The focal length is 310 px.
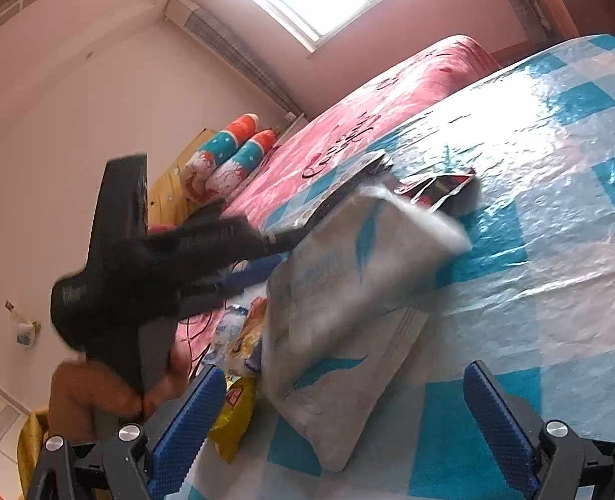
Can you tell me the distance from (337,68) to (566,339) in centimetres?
289.0

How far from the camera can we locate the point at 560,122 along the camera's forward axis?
0.159m

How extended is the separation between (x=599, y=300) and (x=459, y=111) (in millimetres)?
270

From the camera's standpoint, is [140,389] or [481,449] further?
[140,389]

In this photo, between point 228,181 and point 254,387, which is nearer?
point 254,387

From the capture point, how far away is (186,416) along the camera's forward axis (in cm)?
8.0

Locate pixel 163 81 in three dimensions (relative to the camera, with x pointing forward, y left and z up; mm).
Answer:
(2407, 1418, 1623)

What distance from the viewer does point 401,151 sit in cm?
32.3

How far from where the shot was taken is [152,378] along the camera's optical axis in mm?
149

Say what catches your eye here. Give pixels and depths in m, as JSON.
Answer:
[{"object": "checkered bench", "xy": [596, 301], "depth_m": 0.085}]

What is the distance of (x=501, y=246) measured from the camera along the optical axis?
146mm

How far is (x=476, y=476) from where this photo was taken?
8.2 cm

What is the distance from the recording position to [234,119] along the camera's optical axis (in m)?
2.772

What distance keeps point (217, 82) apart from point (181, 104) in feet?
1.570

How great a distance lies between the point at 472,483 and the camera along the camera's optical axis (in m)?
0.081

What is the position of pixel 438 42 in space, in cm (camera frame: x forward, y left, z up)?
(112.4, -56.6, 100.3)

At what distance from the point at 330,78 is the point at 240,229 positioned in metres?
2.863

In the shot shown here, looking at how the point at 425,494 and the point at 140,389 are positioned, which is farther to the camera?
the point at 140,389
